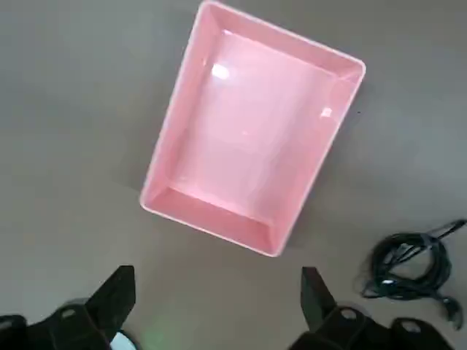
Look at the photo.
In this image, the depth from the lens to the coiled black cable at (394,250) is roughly 547 mm.
